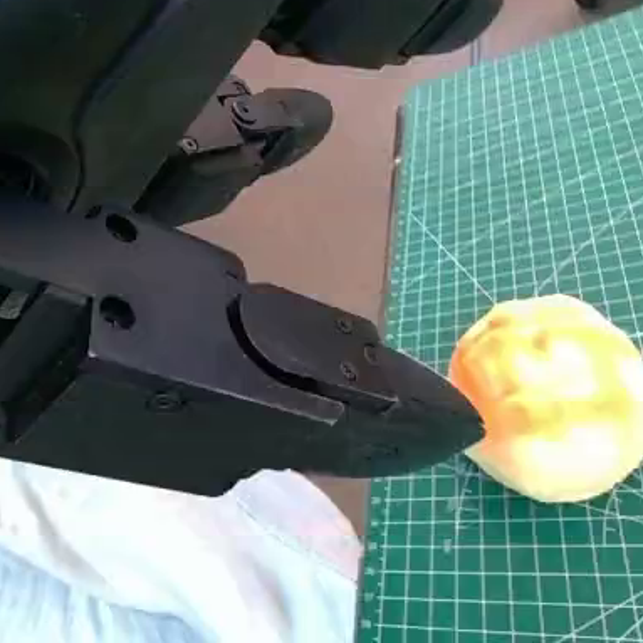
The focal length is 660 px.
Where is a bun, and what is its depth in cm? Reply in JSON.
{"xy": [556, 398], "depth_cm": 21.6}
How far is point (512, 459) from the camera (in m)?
0.22
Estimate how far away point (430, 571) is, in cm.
24.7
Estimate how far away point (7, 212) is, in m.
0.07
